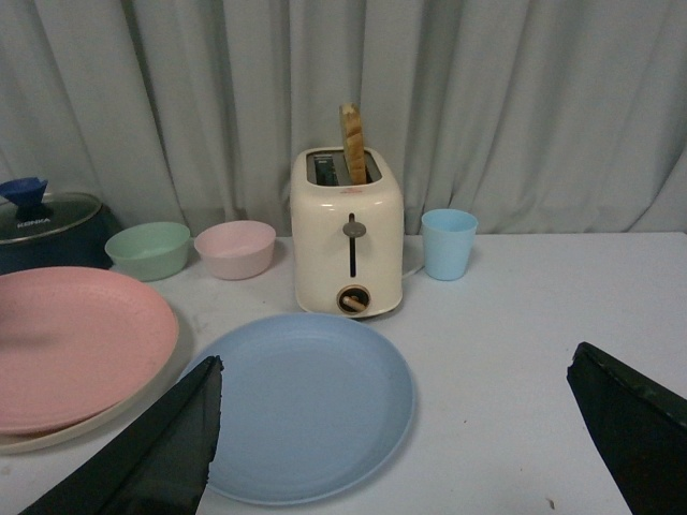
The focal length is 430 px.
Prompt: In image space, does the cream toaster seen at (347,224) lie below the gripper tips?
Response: No.

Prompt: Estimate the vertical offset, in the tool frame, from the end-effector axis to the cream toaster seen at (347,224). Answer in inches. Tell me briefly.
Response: Move the gripper 5 in down.

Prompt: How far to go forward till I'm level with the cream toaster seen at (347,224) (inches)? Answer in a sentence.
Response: Moving straight along its axis, the tool tip reaches the level of the cream toaster seen at (347,224) after 13 in.

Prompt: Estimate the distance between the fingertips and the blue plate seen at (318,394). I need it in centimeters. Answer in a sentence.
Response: The distance from the fingertips to the blue plate seen at (318,394) is 35 cm.

